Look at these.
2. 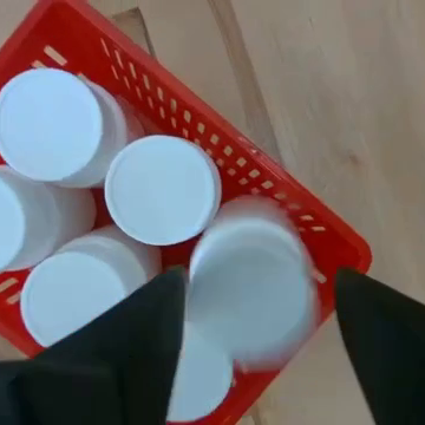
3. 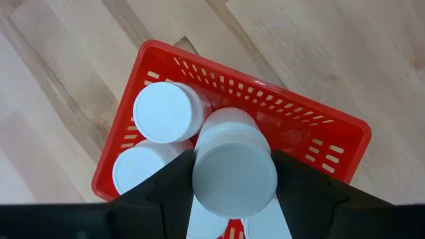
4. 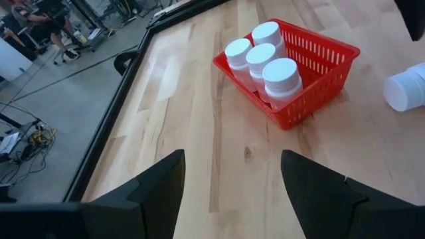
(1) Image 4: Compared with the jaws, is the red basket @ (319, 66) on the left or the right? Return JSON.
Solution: {"result": "right"}
